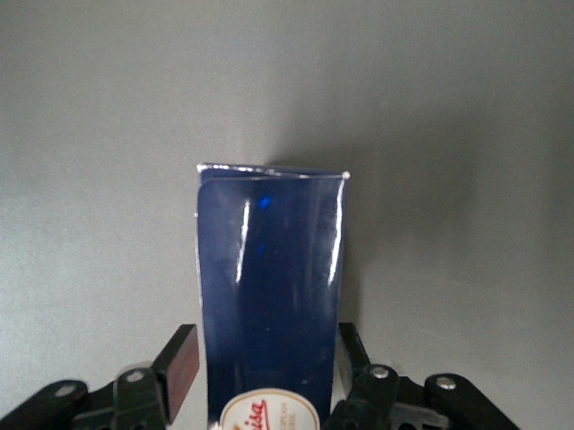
<question>What's the range from the camera to point column 38, row 73?</question>
<answer>The z-distance from the camera to point column 38, row 73 is 21 centimeters.</answer>
<question>Distance, the box at pixel column 268, row 261 to point column 65, row 17?</question>
<answer>Straight-line distance, the box at pixel column 268, row 261 to point column 65, row 17: 21 centimeters.</answer>
<question>Roughly how much farther back than the box at pixel column 268, row 261 is point column 326, row 77?</question>
<answer>Compared with the box at pixel column 268, row 261, point column 326, row 77 is farther from the lens by 10 centimeters.</answer>
<question>What distance separates point column 31, row 401 from point column 38, row 73?</question>
<answer>From point column 31, row 401 to point column 38, row 73 it is 20 centimeters.</answer>
<question>Does point column 31, row 401 lie farther from the camera than point column 238, row 33? Yes or no?</question>
<answer>no</answer>
<question>So how far away from us is point column 65, row 17 in this picture?</question>
<answer>The image puts point column 65, row 17 at a depth of 20 centimeters.</answer>
<question>distance from camera to point column 87, row 200?</question>
<answer>Looking through the camera, point column 87, row 200 is about 22 centimeters away.</answer>
<question>Calculate the distance from point column 45, row 274 to point column 238, row 33.</question>
<answer>Between point column 45, row 274 and point column 238, row 33, the distance is 20 centimeters.</answer>
